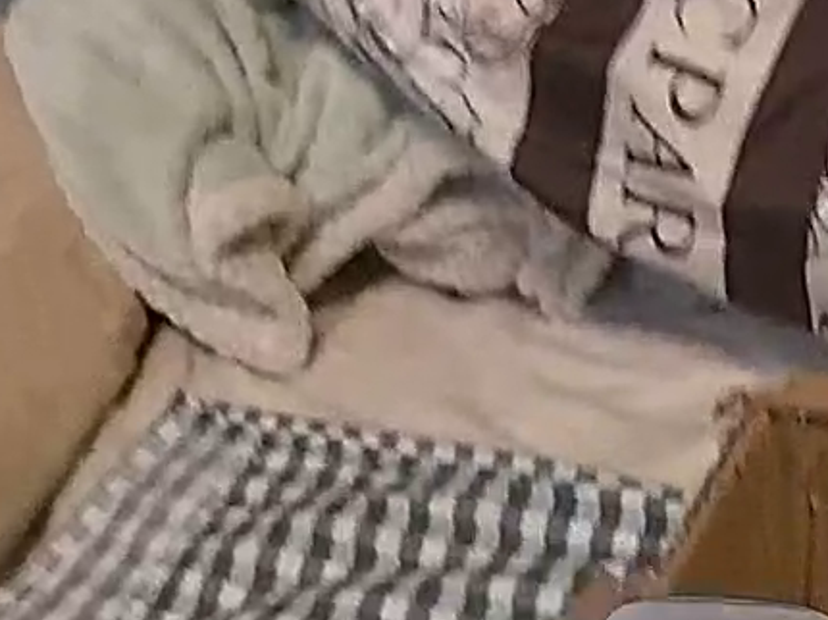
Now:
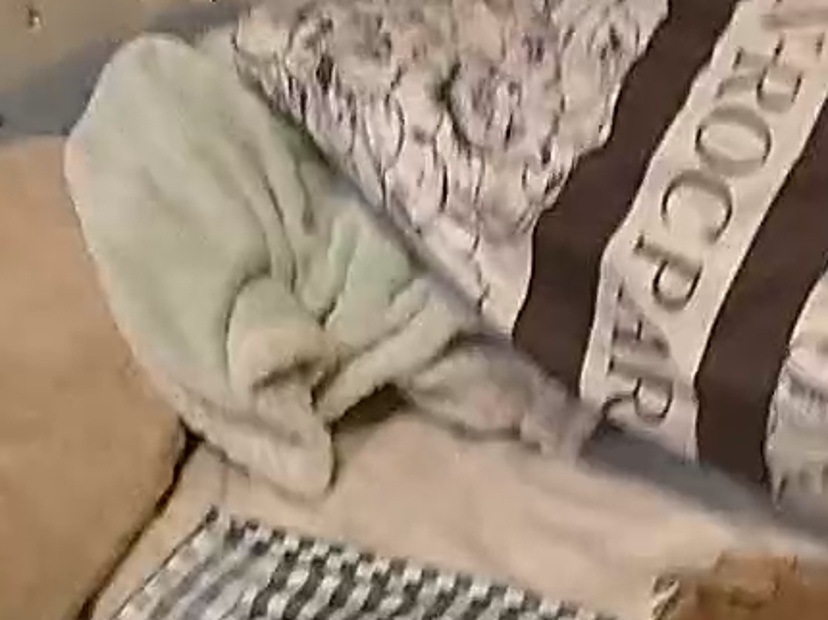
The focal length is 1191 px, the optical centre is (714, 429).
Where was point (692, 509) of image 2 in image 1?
[716, 359]
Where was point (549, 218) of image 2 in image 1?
[548, 34]
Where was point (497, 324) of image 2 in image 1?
[491, 158]
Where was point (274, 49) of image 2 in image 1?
out of view
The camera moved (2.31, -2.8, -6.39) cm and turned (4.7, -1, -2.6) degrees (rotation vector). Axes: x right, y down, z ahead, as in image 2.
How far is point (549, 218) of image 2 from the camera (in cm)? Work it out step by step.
In image 1: (548, 34)
Lens distortion: too large to triangulate
Estimated depth: about 54.5 cm
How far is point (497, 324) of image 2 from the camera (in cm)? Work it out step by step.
In image 1: (491, 158)
Lens distortion: too large to triangulate
Estimated depth: about 56.1 cm
